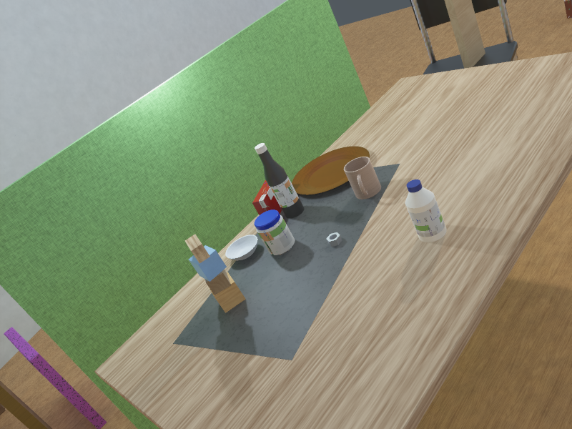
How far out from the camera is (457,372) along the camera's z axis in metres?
1.609

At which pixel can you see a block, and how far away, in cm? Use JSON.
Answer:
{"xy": [229, 296], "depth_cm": 120.3}

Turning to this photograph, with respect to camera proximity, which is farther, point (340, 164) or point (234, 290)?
point (340, 164)

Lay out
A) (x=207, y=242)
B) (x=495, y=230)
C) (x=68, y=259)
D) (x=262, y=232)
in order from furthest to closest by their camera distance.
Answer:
1. (x=207, y=242)
2. (x=68, y=259)
3. (x=262, y=232)
4. (x=495, y=230)

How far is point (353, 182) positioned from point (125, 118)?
0.702 meters

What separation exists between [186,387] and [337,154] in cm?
89.5

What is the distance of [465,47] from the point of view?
90.53 inches

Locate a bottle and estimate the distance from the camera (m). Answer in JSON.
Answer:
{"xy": [425, 212], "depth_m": 1.049}

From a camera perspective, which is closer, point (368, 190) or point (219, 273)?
point (219, 273)

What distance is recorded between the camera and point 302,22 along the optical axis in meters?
1.911

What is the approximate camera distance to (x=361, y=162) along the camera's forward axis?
1.375m

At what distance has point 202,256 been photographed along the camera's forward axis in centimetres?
113.9

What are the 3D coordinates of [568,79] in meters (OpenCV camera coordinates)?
(0.786, -0.375, 1.393)

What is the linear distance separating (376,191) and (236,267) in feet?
1.418

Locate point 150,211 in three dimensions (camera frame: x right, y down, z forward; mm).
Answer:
(-422, -10, 1561)

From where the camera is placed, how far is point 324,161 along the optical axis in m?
1.646

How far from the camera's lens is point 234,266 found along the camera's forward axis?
1.374 m

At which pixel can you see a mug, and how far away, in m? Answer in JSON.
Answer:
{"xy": [362, 177], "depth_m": 1.321}

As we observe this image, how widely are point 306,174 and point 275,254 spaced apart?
404 millimetres

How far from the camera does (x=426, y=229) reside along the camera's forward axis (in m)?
1.072
